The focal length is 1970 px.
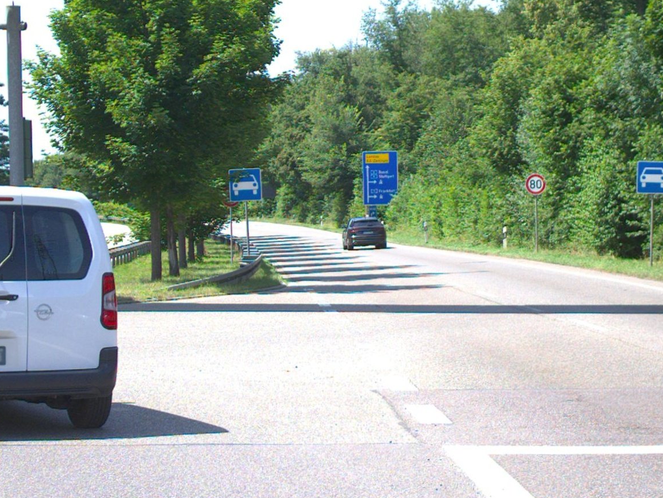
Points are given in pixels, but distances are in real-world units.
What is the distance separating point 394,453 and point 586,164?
54466mm

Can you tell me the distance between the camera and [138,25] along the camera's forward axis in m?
44.5

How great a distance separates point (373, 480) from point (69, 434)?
3.20 meters

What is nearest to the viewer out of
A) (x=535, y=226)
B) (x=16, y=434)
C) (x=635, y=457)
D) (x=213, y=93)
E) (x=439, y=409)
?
(x=635, y=457)

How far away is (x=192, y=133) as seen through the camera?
145 ft

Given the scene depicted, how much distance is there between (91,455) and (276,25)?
32573 mm

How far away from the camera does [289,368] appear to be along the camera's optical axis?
20.9m

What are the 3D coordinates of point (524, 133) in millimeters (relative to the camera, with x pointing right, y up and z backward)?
(7798, 4616, -79950)

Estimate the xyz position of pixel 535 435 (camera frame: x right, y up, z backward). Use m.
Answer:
(1.49, -1.35, -14.50)

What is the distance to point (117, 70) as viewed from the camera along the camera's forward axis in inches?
1719

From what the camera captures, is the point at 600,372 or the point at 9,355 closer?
the point at 9,355

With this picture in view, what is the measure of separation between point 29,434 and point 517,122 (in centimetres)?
6673

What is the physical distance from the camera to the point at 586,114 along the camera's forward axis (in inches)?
2631

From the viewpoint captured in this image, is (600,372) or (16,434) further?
(600,372)

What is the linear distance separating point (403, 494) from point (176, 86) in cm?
3297

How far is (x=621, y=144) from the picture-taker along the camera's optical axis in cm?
5746

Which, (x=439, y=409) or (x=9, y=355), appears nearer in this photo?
(x=9, y=355)

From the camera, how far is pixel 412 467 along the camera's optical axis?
494 inches

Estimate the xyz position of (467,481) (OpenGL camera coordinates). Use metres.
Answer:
(0.82, -1.38, -11.90)

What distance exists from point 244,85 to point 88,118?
3.76m

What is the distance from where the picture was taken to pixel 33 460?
1282 centimetres

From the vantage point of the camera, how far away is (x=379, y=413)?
53.1 ft

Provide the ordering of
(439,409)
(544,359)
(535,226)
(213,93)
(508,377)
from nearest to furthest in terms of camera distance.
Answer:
(439,409), (508,377), (544,359), (213,93), (535,226)
